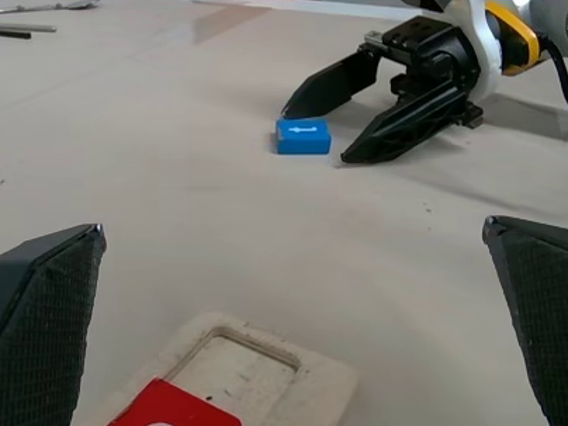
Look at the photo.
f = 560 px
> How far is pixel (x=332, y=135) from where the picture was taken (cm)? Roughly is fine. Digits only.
35
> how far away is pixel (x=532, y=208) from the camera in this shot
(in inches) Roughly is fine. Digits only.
11
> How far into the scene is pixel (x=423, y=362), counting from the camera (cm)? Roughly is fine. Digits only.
19
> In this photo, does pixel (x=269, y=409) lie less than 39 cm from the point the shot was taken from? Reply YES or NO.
YES
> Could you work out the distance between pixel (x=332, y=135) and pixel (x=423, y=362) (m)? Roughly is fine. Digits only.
0.19
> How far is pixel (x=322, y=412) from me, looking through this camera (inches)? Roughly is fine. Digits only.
6
